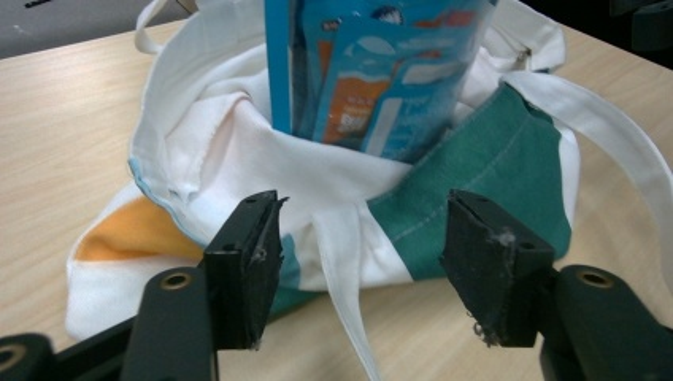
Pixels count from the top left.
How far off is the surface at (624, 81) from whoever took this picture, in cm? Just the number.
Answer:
37.3
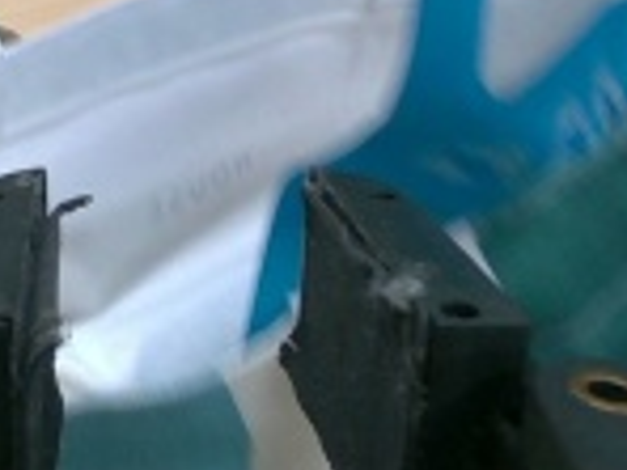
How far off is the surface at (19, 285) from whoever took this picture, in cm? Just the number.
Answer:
7.7
